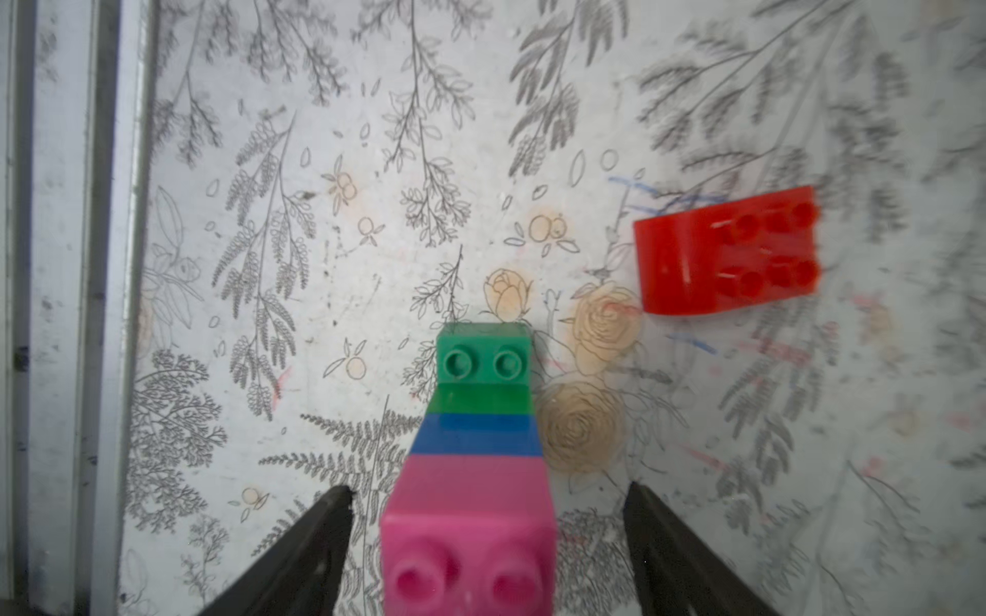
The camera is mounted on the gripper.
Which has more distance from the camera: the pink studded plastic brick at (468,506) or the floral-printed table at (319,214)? the floral-printed table
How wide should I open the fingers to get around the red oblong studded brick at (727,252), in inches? about 1.2 inches
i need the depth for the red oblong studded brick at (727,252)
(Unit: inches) about 4.2 inches
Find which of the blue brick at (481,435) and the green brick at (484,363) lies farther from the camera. the green brick
